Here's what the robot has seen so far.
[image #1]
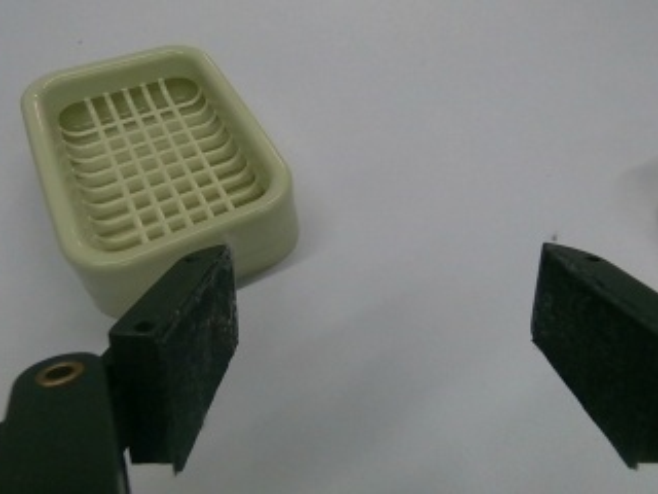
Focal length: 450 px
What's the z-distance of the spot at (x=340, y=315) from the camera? 17.3 centimeters.
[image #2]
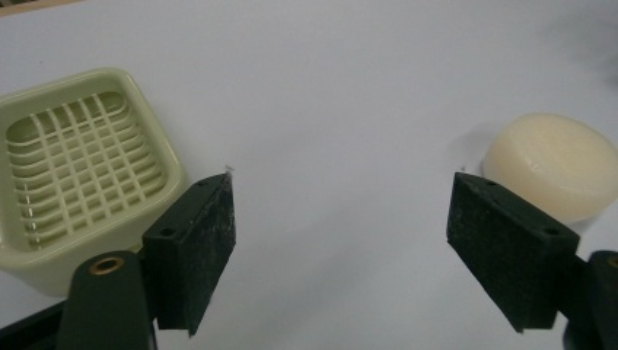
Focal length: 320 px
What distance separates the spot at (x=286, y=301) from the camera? 15.3 centimeters.
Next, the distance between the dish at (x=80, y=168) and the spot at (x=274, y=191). 11.0 centimeters.
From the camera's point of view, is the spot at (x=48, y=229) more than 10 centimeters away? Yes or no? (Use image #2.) Yes.
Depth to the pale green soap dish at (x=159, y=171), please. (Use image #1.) 19.2 centimeters.
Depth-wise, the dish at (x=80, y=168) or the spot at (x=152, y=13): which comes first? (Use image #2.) The dish at (x=80, y=168).
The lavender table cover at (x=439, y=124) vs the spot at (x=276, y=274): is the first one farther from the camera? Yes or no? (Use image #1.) Yes.
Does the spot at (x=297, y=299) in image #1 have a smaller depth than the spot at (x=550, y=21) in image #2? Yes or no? Yes.
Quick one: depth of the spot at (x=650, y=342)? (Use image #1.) 6.7 centimeters.
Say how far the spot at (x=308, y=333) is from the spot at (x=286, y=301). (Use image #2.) 1.8 centimeters.
